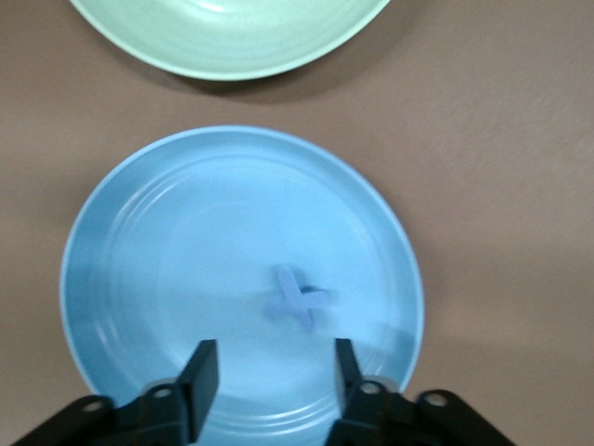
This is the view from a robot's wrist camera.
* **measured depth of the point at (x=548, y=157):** 196 mm
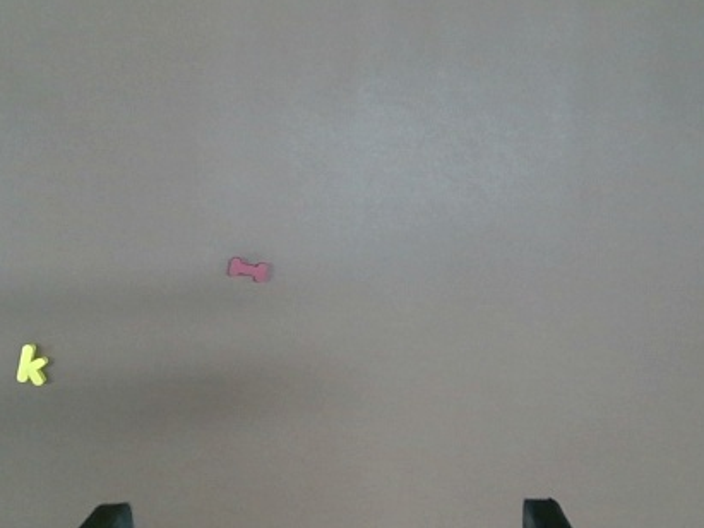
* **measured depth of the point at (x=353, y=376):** 612 mm
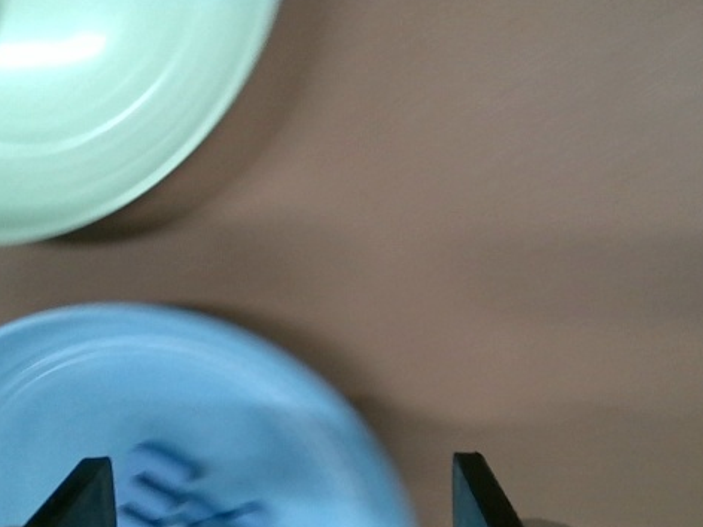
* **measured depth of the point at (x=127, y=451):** 215 mm
